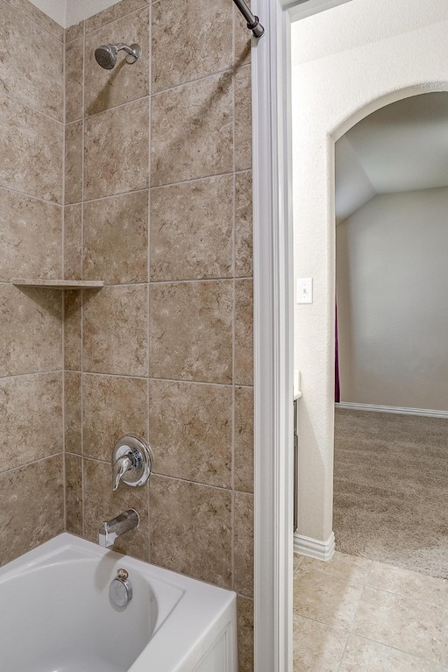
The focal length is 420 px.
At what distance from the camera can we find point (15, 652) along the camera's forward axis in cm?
137

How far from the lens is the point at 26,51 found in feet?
4.79

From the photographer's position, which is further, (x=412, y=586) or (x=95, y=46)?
(x=412, y=586)

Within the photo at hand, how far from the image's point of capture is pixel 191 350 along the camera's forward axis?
4.43ft

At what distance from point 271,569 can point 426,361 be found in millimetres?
4471

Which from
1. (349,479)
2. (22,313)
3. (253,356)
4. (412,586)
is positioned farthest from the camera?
(349,479)

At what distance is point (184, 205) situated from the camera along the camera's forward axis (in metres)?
1.34

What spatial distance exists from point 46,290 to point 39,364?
272 mm

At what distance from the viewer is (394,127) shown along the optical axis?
3.25 meters

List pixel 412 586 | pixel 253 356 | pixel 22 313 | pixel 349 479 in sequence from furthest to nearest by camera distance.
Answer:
pixel 349 479 > pixel 412 586 > pixel 22 313 > pixel 253 356

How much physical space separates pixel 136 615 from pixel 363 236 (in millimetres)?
4904

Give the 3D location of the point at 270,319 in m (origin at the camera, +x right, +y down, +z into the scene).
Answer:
(0.13, -0.05, 1.20)

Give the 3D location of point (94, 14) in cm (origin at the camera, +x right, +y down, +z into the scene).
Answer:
(-48, -120, 153)

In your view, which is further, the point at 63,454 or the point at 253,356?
the point at 63,454

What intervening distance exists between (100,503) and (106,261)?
2.89 feet

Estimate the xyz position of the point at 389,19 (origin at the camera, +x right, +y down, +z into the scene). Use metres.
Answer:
(0.74, -1.41, 1.80)

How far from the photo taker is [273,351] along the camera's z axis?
1.21 m

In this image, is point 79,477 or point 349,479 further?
point 349,479

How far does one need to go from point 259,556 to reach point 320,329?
117 centimetres

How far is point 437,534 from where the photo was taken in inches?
93.5

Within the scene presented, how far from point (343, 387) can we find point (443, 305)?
1.61 meters

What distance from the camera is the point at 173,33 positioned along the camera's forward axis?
1345 mm

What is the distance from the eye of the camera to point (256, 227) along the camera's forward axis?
47.4 inches
